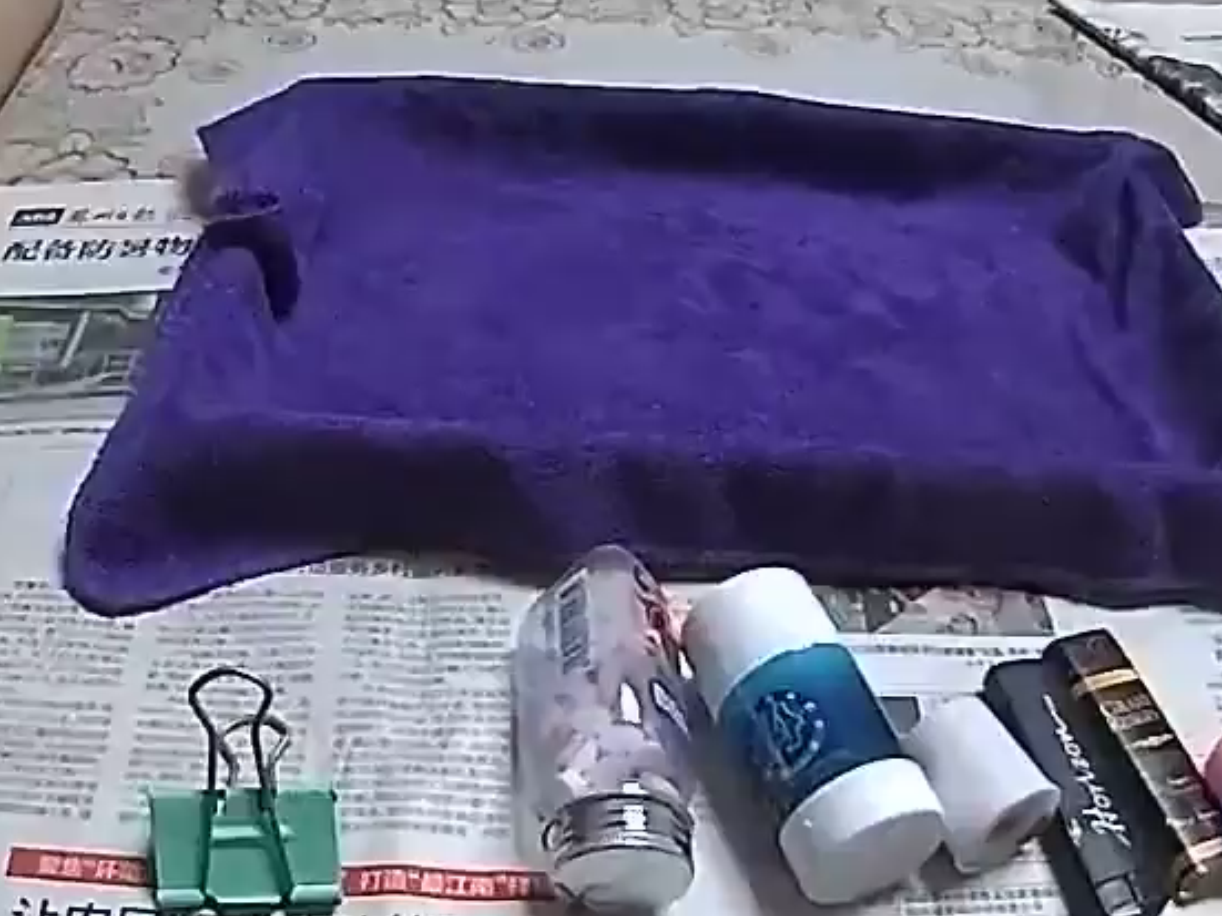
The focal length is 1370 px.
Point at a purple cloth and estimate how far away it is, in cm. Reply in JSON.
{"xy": [491, 322], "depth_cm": 43.5}
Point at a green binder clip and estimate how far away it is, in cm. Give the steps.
Pixel: (242, 843)
Endpoints: (150, 793), (328, 787)
Apparent size = sqrt((328 - 150)^2 + (793 - 787)^2) = 178 px
Physical size: about 3.9 cm
Distance = focal length * physical size / apparent size = 1370 * 3.9 / 178 = 30.0 cm
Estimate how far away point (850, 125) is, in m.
0.489
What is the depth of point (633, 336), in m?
0.433
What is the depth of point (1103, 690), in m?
0.327
